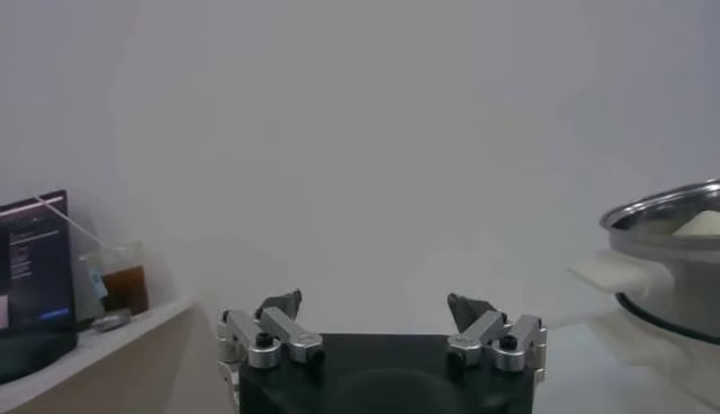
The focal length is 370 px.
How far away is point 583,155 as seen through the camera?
614 mm

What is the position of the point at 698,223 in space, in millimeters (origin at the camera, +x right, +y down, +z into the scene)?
(335, 15, 365)

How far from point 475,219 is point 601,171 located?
221 millimetres

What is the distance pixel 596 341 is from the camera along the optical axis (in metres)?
0.55

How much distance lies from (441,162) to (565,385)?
370 millimetres

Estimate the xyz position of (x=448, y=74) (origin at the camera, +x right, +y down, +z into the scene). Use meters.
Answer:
(0.147, -0.228, 0.629)

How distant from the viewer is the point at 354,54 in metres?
0.64

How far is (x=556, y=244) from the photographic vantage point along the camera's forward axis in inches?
24.67

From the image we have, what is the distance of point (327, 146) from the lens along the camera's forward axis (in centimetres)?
65.5

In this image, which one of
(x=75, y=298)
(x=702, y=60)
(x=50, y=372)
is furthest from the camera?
(x=75, y=298)

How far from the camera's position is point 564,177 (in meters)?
0.62

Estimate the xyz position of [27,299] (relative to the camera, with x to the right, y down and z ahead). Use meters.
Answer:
(-0.593, 0.162, 0.650)

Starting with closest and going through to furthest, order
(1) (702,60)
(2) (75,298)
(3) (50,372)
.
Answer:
(3) (50,372)
(1) (702,60)
(2) (75,298)

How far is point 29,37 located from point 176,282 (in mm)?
541

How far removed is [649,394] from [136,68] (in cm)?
92.3

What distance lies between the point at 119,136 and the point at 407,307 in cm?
62.3

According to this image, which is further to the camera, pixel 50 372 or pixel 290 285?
pixel 290 285

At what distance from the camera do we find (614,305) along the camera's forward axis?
0.62 metres

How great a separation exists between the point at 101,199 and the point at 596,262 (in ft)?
2.64

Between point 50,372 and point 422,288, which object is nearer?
point 50,372

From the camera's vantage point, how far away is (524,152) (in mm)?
623

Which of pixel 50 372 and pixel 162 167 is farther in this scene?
pixel 162 167

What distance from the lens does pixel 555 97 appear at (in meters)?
0.61
